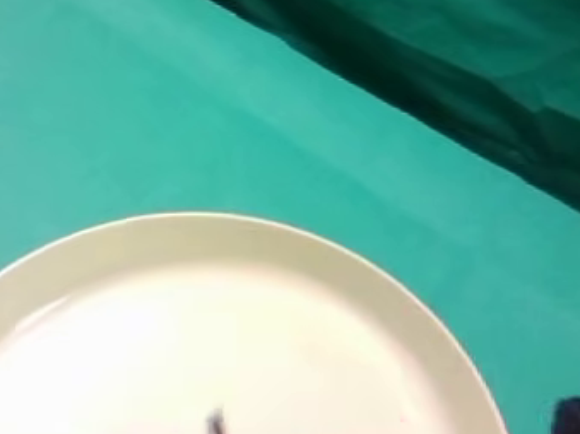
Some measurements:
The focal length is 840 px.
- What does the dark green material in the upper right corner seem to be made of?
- It looks like a thin, wrinkled sheet of cloth or plastic.
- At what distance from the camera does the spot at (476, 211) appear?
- 34.2 cm
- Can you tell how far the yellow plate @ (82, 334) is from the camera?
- 28.4 cm
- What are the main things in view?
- Pale round plate, green covered surface, dark green folds
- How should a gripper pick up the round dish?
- Grasp it by the rim
